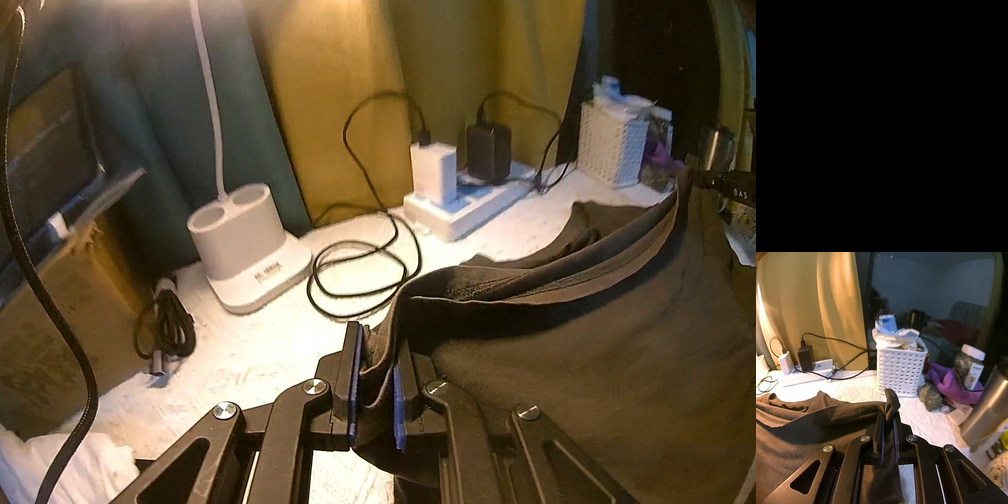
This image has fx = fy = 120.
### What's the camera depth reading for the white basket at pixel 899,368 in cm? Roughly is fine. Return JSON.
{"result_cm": 23}

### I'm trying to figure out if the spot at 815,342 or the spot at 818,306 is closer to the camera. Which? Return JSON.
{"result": "spot at 818,306"}

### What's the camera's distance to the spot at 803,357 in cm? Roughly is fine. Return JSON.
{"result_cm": 28}

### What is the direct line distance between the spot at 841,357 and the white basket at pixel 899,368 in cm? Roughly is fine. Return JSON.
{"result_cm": 18}

